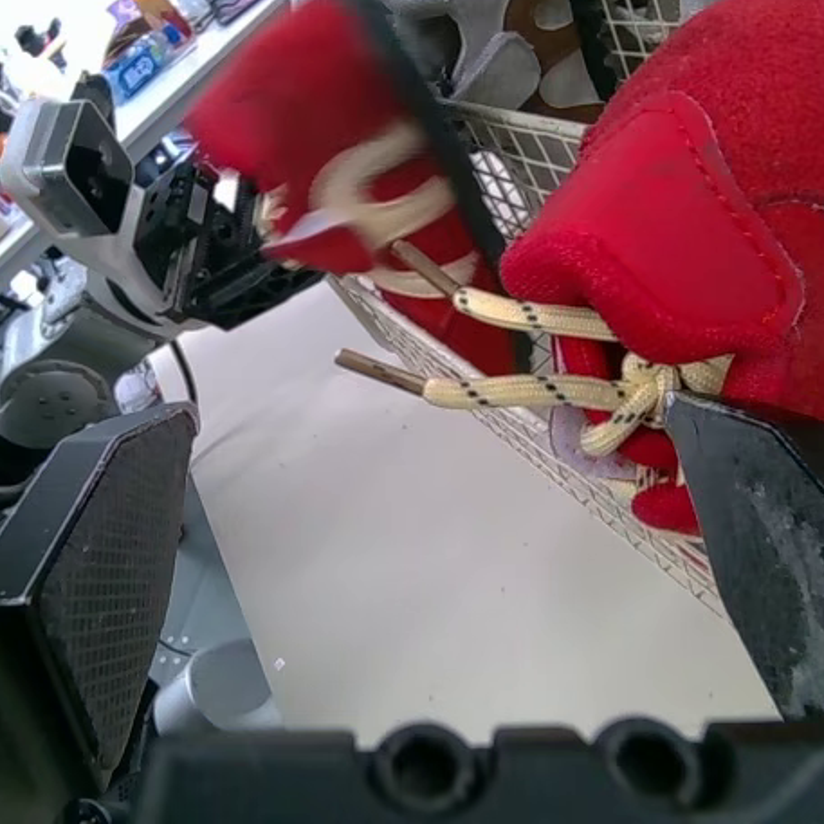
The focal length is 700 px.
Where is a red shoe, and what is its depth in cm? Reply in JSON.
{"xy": [323, 112], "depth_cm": 18.1}
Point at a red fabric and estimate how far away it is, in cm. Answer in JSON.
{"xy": [723, 220], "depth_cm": 10.4}
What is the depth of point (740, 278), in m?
0.102
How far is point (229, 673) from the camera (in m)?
0.478
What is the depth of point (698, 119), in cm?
10.6
